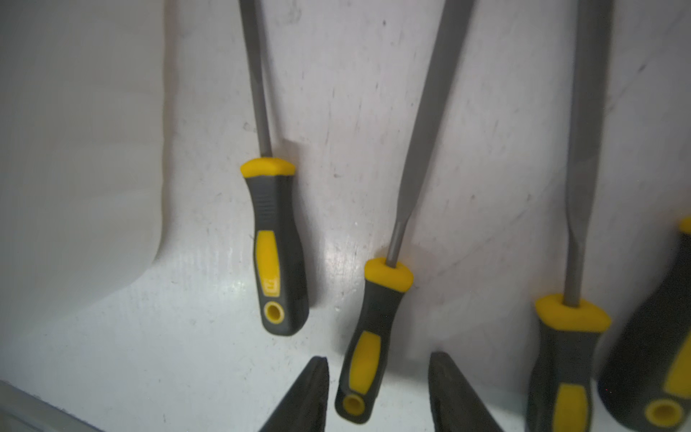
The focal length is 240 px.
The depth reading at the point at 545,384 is 79 millimetres.
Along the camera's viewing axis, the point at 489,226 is 79 millimetres out.
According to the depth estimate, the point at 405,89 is 76 millimetres from the camera.
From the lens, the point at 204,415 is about 138 millimetres away.
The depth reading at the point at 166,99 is 94 millimetres.
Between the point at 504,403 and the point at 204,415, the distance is 155 millimetres.
